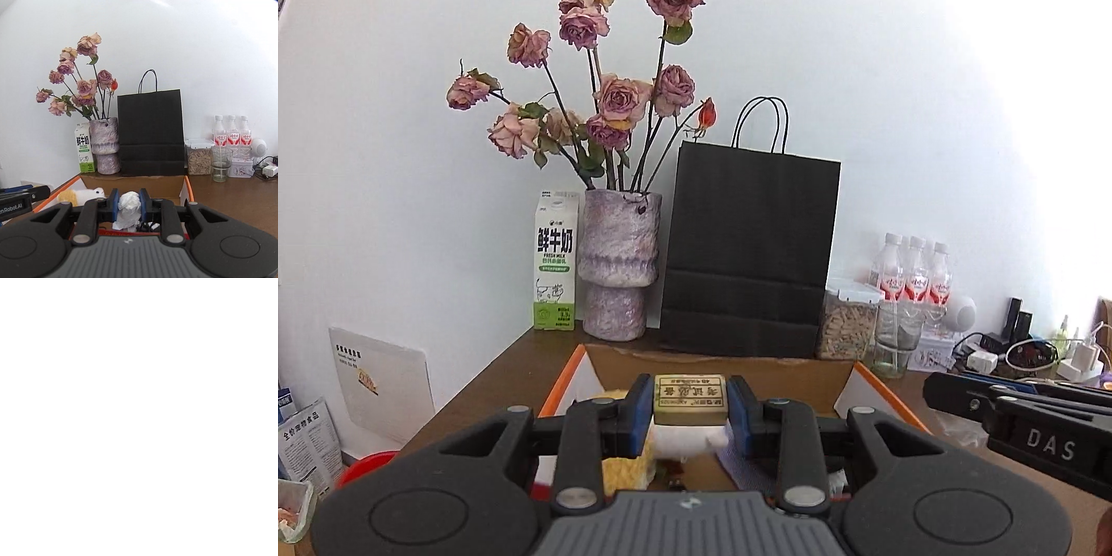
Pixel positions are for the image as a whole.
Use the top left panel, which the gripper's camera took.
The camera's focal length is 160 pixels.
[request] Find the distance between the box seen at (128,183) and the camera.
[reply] It's 0.45 m away.
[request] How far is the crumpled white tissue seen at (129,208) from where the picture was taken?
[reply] It's roughly 0.11 m from the lens.
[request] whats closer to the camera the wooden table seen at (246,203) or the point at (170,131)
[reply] I'd say the wooden table seen at (246,203).
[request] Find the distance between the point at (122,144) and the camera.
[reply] I'd say 0.63 m.
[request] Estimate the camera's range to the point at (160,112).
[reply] About 0.58 m from the camera.
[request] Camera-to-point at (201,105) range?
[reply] The camera is 0.63 m from the point at (201,105).
